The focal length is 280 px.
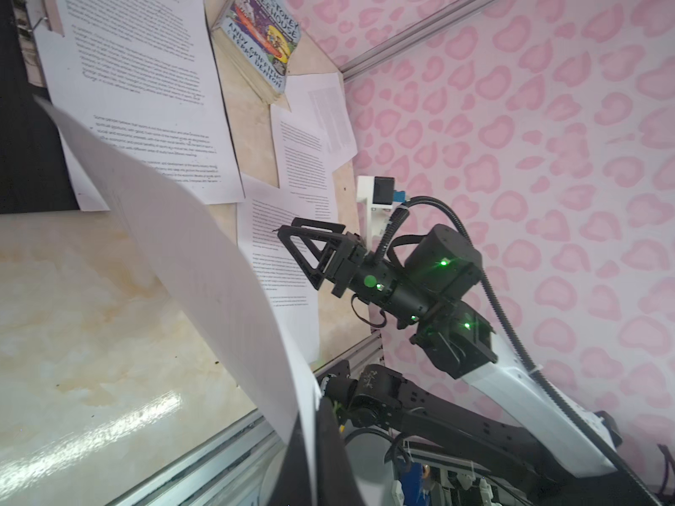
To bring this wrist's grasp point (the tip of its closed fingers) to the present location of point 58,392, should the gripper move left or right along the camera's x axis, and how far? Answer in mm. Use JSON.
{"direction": "left", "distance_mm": 226}

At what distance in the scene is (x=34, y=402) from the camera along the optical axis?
0.205 metres

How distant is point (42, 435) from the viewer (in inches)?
8.15

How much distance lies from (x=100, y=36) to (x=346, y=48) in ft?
2.163

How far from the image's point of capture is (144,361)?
28.0cm

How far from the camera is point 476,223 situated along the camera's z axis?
73.5 cm

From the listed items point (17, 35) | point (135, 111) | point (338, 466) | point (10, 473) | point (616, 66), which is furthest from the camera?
point (616, 66)

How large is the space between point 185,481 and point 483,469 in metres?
0.413

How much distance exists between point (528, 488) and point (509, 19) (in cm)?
85.6

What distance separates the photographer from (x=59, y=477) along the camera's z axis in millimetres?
213

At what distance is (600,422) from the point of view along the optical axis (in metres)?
0.395

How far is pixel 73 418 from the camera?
0.738 ft

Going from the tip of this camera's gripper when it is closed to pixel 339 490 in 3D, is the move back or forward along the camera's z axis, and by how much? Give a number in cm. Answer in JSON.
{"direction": "back", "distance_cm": 3.4}

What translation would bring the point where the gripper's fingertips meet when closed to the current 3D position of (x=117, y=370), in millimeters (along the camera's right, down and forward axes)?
(-206, 56, 164)

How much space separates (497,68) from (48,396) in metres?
0.941

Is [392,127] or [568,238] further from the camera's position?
[392,127]

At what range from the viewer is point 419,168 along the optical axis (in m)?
0.794

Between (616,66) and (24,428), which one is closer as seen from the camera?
(24,428)

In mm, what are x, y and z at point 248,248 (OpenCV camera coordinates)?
(-139, -7, 425)

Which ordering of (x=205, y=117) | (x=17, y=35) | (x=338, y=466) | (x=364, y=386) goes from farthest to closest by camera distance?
(x=364, y=386) > (x=205, y=117) > (x=17, y=35) > (x=338, y=466)

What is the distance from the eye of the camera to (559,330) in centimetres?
66.3

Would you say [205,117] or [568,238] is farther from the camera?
[568,238]

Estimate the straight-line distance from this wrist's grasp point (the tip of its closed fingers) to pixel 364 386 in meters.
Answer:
0.412

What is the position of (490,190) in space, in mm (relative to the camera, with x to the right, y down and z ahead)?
(362, -141, 720)

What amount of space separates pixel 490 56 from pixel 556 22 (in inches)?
4.87

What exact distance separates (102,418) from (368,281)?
11.78 inches

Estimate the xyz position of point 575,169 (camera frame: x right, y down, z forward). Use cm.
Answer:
(49.7, -16.4, 64.6)
